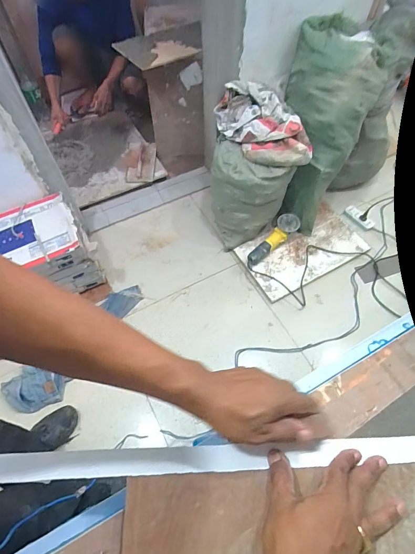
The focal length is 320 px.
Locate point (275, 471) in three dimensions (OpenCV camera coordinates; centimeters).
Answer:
(7.4, 21.1, 35.0)

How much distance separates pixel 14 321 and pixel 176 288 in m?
1.196

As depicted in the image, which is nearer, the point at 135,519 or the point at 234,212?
the point at 135,519

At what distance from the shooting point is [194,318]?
4.612 feet

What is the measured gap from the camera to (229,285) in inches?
56.16

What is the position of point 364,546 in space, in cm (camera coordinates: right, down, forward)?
(15.3, 26.2, 31.3)

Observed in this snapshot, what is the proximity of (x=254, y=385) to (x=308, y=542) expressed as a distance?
136mm

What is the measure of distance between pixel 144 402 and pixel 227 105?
1174 millimetres

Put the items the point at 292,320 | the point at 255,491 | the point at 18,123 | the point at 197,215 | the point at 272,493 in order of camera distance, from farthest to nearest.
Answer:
the point at 197,215 → the point at 292,320 → the point at 18,123 → the point at 255,491 → the point at 272,493

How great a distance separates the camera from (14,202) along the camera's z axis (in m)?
1.321

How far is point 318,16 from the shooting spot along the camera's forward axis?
1.168 metres

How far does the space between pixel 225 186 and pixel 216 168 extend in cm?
13.7

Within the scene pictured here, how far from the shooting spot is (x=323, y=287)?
54.87 inches

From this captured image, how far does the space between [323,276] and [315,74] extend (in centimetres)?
77.9

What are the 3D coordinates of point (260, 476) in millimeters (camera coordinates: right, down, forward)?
(60, 226, 366)

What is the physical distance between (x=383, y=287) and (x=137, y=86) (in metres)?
1.530

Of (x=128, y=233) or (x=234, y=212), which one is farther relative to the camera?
(x=128, y=233)

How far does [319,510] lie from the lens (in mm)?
293

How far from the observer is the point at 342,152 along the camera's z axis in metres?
1.245

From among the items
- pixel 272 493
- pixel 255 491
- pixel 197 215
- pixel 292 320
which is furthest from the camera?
pixel 197 215

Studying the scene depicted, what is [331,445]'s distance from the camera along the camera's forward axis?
0.381 meters

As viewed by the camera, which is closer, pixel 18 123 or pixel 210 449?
pixel 210 449

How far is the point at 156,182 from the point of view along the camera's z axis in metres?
1.679
